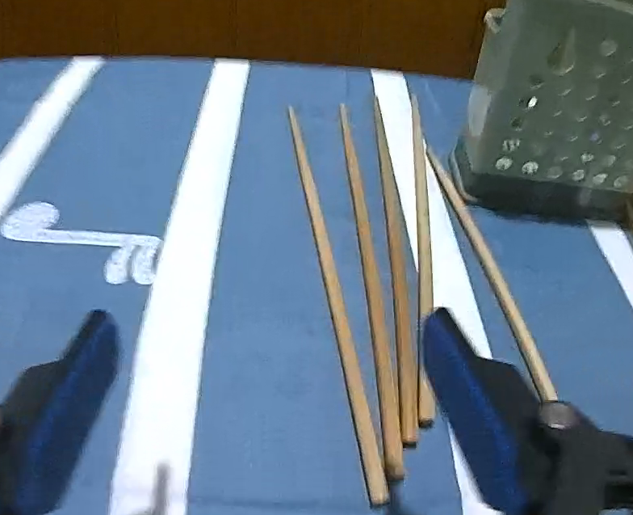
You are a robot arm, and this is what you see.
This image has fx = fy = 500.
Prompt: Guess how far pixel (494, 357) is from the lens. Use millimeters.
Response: The camera is 224 mm from pixel (494, 357).

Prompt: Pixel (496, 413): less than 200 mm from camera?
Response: yes

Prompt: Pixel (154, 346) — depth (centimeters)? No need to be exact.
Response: I'd say 21 cm.

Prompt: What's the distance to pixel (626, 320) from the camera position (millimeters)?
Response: Depth: 244 mm.

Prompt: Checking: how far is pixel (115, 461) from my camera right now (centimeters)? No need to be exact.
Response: It's roughly 17 cm from the lens.

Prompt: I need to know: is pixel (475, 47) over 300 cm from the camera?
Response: no

